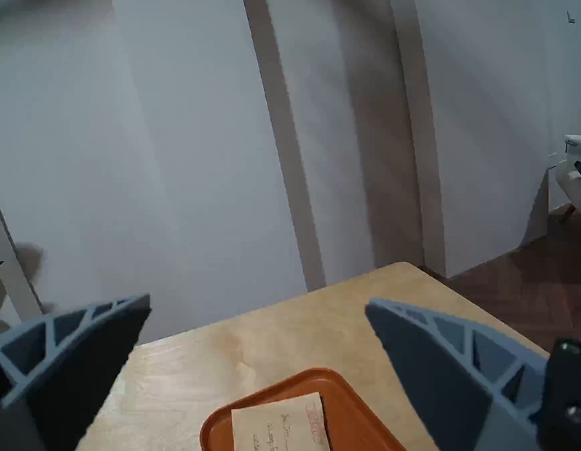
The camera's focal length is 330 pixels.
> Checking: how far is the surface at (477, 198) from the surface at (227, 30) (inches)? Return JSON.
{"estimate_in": 60.7}
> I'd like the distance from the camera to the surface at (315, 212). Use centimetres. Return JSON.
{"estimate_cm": 173.4}
